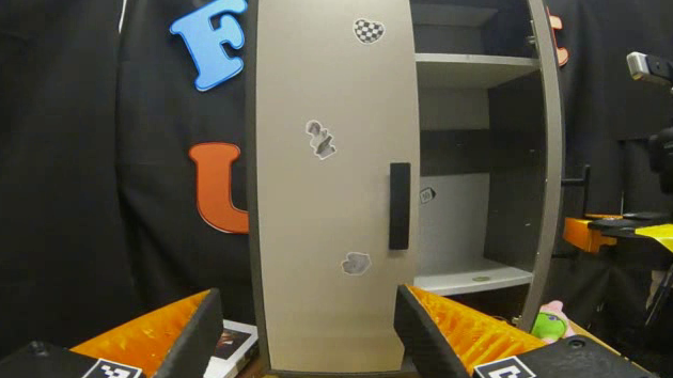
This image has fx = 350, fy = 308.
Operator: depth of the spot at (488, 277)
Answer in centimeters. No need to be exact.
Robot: Approximately 60 cm.
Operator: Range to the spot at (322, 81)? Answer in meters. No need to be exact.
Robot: 0.47 m from the camera.
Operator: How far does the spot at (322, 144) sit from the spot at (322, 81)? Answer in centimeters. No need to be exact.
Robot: Approximately 11 cm.
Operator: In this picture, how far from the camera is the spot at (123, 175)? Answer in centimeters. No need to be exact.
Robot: That's 89 cm.
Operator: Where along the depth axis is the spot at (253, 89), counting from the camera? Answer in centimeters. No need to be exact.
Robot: The depth is 47 cm.
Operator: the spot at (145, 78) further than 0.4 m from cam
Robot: yep
